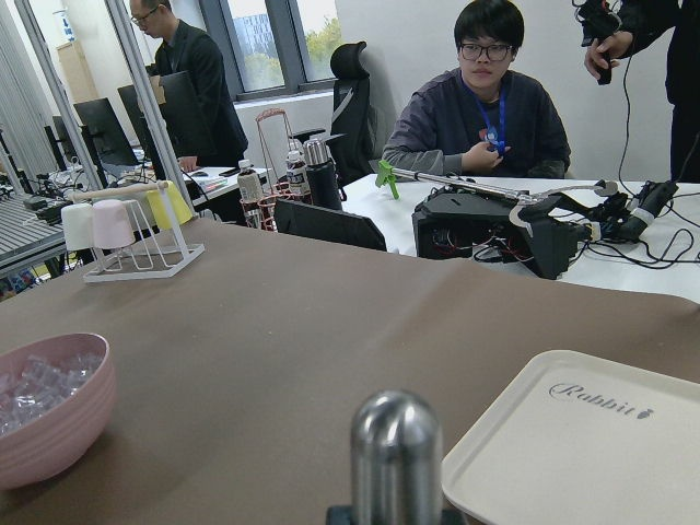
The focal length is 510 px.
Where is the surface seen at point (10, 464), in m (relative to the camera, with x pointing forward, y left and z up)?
(0.470, 0.318, -0.190)

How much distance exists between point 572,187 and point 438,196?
39.6 centimetres

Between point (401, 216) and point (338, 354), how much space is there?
764mm

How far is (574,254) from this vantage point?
89.5cm

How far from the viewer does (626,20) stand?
1.204 meters

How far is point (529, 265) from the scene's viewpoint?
3.056ft

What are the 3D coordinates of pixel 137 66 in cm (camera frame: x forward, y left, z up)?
(118.8, 50.3, 45.8)

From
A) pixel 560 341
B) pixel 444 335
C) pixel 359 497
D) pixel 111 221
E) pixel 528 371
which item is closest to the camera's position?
pixel 359 497

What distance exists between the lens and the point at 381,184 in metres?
1.526

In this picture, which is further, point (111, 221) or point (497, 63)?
point (497, 63)

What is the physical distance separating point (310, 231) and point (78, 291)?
491 mm

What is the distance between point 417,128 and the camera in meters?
1.620

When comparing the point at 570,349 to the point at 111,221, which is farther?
the point at 111,221

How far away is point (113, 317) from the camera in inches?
34.59

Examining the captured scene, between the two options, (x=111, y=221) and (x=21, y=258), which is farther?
(x=21, y=258)

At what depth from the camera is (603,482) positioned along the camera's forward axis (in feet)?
1.278

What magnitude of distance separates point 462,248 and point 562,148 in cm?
92.2

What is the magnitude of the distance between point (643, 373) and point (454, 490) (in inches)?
8.50

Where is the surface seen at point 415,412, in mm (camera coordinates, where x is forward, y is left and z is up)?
(135, -17, -40)

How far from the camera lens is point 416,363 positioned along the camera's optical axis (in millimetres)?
581

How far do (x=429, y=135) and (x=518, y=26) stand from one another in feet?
1.302

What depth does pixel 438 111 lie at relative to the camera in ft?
5.335

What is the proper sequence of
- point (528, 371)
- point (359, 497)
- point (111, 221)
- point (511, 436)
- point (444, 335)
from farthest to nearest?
point (111, 221)
point (444, 335)
point (528, 371)
point (511, 436)
point (359, 497)
